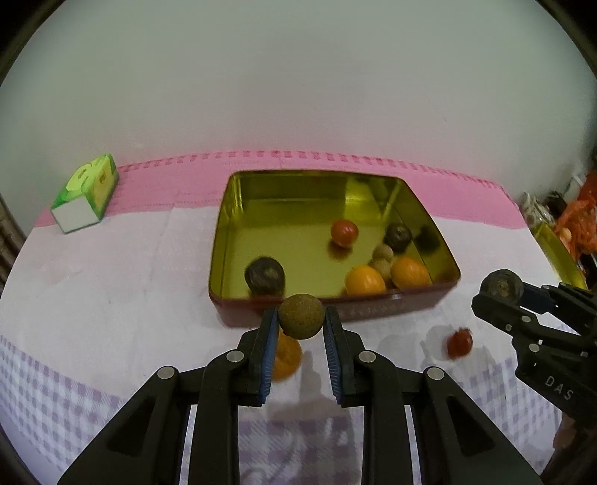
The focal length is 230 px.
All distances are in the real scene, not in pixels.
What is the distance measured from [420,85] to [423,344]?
0.41m

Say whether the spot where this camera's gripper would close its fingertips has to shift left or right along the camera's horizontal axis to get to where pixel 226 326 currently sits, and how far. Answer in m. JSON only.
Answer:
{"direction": "left", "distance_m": 0.064}

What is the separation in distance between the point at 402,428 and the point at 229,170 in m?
0.37

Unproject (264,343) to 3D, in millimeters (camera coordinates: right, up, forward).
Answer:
(-13, -35, 84)

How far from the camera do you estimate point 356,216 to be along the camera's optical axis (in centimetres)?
29.7

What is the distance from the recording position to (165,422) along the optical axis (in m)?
0.04

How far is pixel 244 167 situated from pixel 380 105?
0.854 feet

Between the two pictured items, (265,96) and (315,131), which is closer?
(265,96)

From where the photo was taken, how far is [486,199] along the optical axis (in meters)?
0.38

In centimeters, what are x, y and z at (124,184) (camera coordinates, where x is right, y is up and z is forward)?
(-31.6, 12.6, 31.5)

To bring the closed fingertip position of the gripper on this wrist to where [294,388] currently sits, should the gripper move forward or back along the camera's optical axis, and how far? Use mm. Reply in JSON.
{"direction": "forward", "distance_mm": 31}

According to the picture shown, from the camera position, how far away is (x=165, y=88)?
0.861 ft

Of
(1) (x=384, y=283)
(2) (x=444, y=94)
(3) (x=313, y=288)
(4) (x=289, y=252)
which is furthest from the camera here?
(2) (x=444, y=94)

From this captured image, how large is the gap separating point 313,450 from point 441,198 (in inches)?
16.50

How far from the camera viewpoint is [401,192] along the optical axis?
0.28 m

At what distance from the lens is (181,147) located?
13.92 inches

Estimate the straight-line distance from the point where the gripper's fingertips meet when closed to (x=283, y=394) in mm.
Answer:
82

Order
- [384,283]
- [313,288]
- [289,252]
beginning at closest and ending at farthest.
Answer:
[384,283] → [313,288] → [289,252]

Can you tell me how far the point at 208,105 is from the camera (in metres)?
0.30

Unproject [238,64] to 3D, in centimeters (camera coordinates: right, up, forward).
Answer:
(-9.3, 29.4, 25.8)

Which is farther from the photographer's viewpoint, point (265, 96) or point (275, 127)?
point (275, 127)

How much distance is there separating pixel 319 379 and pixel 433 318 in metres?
0.14

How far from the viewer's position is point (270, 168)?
35.1cm

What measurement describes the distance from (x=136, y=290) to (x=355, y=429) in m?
0.25

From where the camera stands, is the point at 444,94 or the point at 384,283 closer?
the point at 384,283

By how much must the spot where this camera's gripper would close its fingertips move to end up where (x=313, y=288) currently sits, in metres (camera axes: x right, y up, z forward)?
(0.015, 0.001, 0.092)

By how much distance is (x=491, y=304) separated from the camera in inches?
4.27
